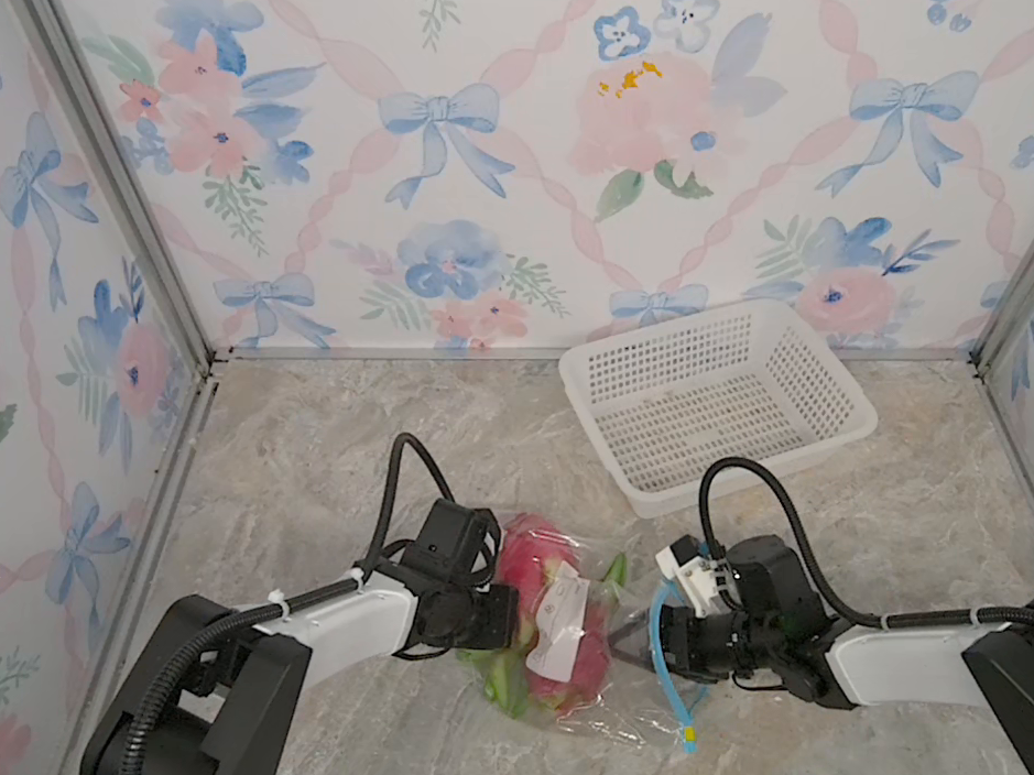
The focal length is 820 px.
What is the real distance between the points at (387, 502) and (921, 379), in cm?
86.4
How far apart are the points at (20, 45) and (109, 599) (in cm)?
63.1
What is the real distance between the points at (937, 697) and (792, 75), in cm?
69.8
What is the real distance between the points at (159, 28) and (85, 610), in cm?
66.7
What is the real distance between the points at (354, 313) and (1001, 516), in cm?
92.1
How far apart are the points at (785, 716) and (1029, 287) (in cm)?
69.5
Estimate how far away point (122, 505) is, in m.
1.07
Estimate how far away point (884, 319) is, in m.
1.22
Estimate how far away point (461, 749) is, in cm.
86.9
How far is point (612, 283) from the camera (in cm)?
117.0
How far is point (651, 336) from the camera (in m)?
1.12
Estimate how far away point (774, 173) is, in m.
1.04
